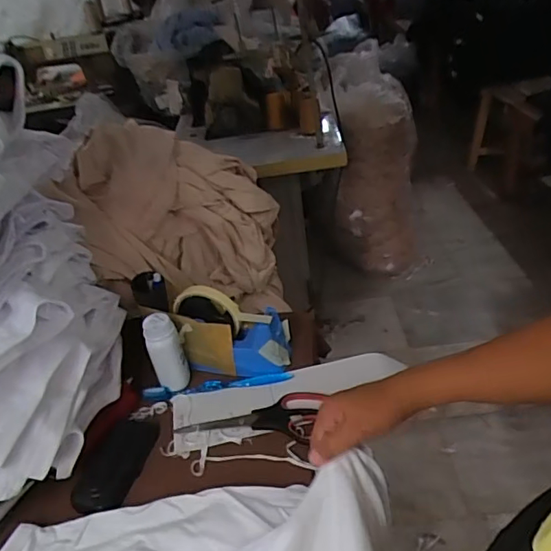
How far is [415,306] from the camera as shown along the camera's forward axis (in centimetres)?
183.4

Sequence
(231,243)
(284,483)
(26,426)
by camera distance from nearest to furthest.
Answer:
(26,426), (284,483), (231,243)

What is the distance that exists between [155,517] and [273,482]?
0.394 feet

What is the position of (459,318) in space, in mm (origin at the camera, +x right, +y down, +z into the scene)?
(639, 149, 1771)

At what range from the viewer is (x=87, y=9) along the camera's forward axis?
2036 mm

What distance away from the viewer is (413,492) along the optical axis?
1317 mm

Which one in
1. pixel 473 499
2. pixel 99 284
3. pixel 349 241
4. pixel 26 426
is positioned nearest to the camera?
pixel 26 426

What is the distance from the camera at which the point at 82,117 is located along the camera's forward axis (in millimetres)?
1719

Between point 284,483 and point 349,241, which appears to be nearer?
point 284,483

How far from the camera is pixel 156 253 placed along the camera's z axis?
71.1cm

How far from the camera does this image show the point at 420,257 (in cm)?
195.6

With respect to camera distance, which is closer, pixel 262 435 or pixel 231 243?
pixel 262 435

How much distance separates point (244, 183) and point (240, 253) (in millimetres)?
111

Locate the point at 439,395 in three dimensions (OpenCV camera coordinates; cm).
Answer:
(14.7, 10.7, 45.8)

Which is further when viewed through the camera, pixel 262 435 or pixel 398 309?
pixel 398 309

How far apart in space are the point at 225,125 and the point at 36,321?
1.145m

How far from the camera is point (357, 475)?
46.4 centimetres

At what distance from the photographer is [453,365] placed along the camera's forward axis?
18.09 inches

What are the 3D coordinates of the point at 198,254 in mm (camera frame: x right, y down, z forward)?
(-118, -32, 783)

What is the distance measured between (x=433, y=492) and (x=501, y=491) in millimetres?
164

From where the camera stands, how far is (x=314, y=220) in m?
1.897

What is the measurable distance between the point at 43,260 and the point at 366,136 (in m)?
1.235

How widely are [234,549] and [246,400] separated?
188mm
